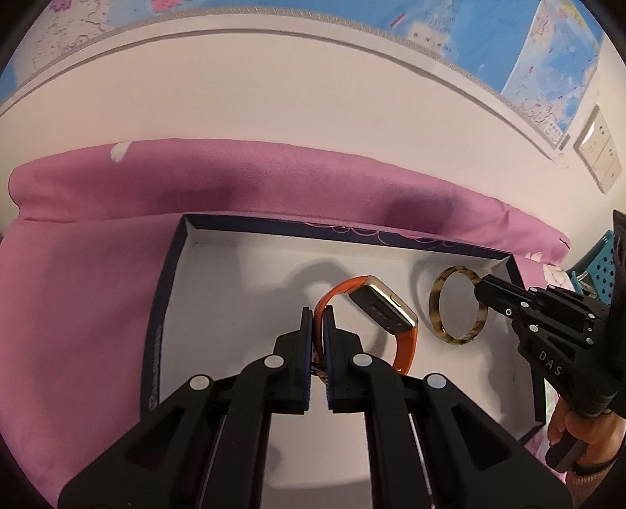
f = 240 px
camera range to point (121, 293):
5 inches
point (258, 203) z distance from camera:
8 inches
point (276, 415) observed depth:
4 inches
lens-to-point (337, 50) distance:
5 inches
